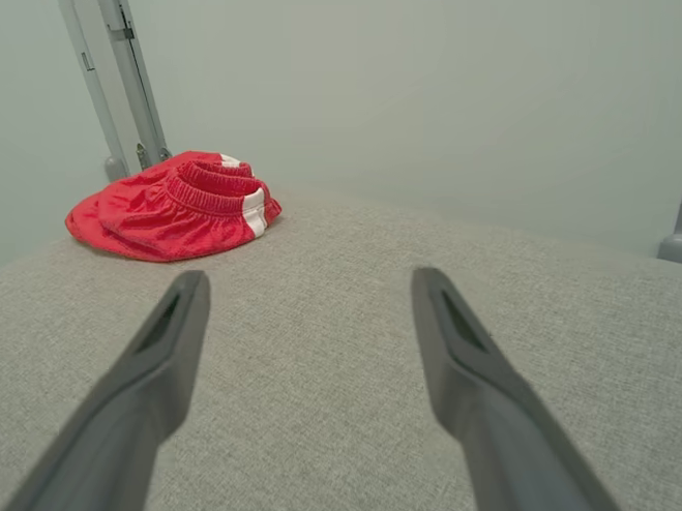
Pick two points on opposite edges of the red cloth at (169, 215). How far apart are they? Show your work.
Physical size ≈ 15.1 cm
Endpoints: (97, 248), (256, 178)
Size in pixels = √((256 − 97)² + (248 − 178)²) = 174 px
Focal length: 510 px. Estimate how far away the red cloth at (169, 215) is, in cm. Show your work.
Depth = focal length × physical size ÷ size in pixels = 510 × 15.1 ÷ 174 = 44.3 cm
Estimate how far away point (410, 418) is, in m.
0.24
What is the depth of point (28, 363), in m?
0.33
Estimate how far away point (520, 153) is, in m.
0.66
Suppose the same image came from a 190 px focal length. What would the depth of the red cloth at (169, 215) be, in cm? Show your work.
Depth = focal length × physical size ÷ size in pixels = 190 × 15.1 ÷ 174 = 16.5 cm
